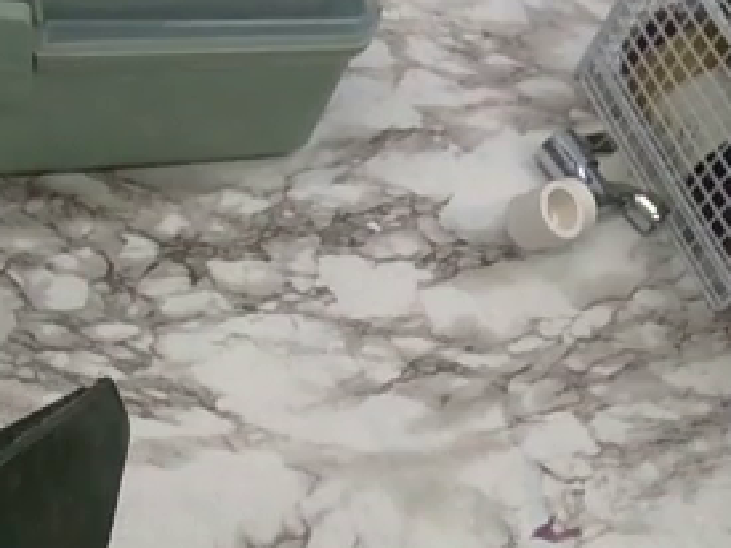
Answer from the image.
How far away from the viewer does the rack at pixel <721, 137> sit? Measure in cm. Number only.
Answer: 61.9
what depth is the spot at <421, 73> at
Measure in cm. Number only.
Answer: 68.3
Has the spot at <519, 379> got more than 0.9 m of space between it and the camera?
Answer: No
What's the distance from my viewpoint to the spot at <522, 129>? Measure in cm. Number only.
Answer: 67.8
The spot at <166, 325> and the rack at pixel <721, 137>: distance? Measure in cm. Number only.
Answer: 34.6
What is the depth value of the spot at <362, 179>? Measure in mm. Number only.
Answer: 619
